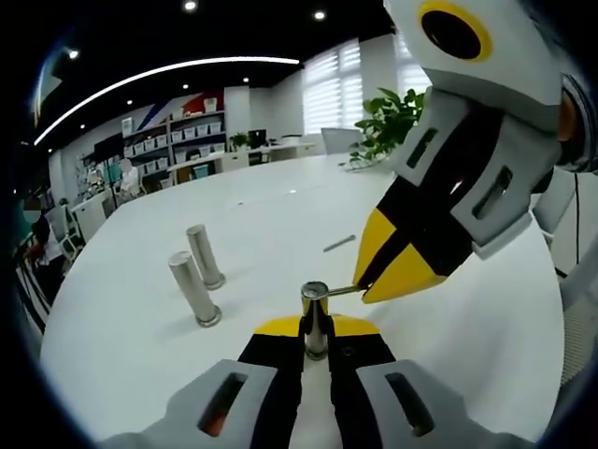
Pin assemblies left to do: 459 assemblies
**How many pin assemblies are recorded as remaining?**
459 assemblies

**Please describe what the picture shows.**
The picture shows one robotic gripper holding an upright metal pin while another holds a thin metal piece at its top, above a table in an office with shelves in the background.

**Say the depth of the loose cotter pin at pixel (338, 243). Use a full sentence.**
The estimated depth of the loose cotter pin at pixel (338, 243) from the camera is 25.2 cm.

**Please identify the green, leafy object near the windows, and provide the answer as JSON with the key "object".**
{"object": "potted plant"}

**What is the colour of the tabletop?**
The tabletop is white.

